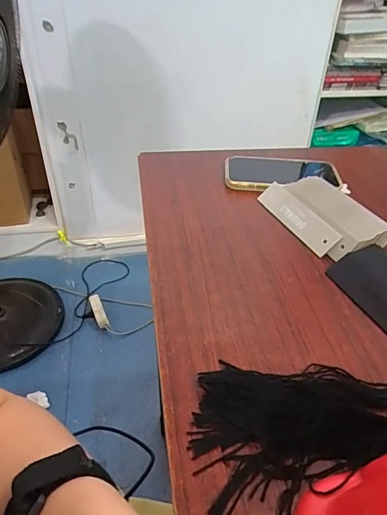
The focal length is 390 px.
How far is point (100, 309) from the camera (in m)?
1.240
